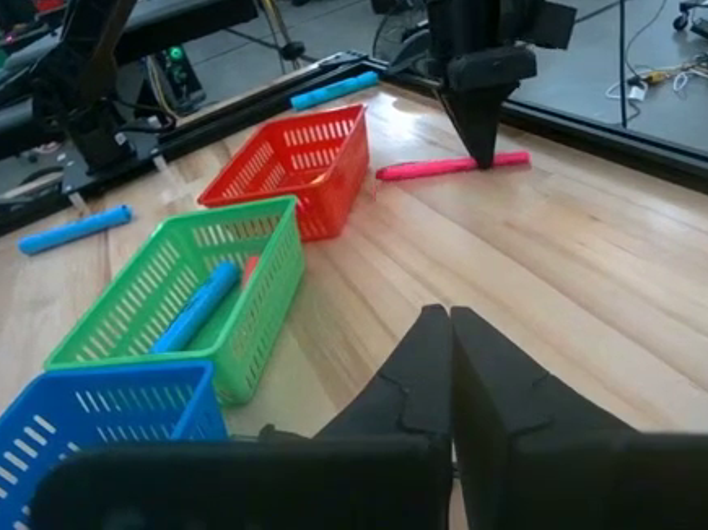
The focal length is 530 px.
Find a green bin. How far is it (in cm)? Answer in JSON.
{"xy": [201, 238], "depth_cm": 40.8}
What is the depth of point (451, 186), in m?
0.449
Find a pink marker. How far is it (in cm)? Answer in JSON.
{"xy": [407, 171], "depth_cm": 47.5}
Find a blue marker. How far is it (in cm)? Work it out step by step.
Position in the image: (38, 243)
Edges: (19, 248), (130, 212)
Size in pixels = sqrt((130 - 19)^2 + (248 - 212)^2) = 117 px
Real size ≈ 12.4 cm
Depth = focal length * real size / size in pixels = 530 * 12.4 / 117 = 56.2 cm
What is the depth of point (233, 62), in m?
4.401
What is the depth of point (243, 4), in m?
0.930
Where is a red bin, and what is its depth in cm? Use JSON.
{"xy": [301, 158], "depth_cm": 53.5}
